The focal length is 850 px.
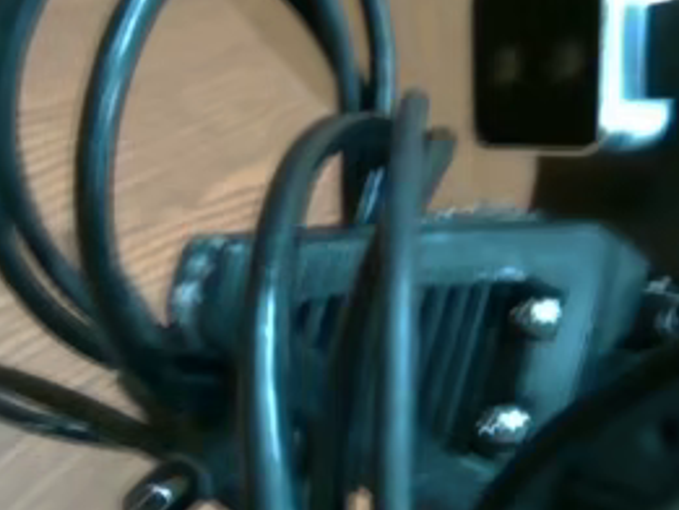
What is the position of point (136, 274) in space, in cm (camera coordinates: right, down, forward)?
(-14.2, 1.4, 59.4)

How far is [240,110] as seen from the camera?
2.581 feet

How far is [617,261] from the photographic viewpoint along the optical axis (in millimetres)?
160

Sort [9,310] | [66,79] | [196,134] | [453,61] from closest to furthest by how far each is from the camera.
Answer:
[9,310] → [66,79] → [196,134] → [453,61]

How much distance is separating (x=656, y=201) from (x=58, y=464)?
1.287 feet

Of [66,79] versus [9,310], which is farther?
[66,79]

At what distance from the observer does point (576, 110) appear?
0.597 feet

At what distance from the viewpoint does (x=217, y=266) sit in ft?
0.425

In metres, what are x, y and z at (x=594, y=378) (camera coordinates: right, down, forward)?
(0.049, 0.024, 0.162)

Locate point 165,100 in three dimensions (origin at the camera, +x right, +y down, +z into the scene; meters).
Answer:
(-0.148, -0.132, 0.727)

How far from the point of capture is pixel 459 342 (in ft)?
0.511

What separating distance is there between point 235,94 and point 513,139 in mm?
626

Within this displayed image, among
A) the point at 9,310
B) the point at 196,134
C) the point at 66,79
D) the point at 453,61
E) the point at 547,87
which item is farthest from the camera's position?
the point at 453,61

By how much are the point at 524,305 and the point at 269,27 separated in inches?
30.46

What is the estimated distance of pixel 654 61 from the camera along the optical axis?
0.177 meters

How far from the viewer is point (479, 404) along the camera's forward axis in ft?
0.519

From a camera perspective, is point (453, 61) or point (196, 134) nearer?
point (196, 134)

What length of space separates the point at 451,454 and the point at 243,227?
1.802 feet

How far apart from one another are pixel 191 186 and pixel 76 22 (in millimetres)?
175

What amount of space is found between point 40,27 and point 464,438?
628 mm

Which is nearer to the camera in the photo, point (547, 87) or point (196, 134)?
point (547, 87)

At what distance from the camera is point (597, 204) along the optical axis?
200 mm

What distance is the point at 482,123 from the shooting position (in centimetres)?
20.2
